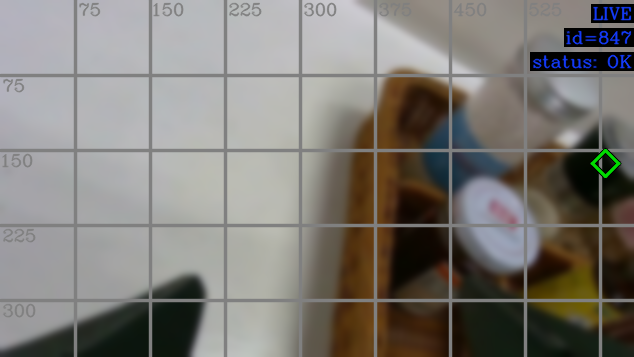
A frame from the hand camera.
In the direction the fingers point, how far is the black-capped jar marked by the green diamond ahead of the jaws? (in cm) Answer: approximately 14.3 cm
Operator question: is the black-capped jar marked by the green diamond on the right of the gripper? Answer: yep
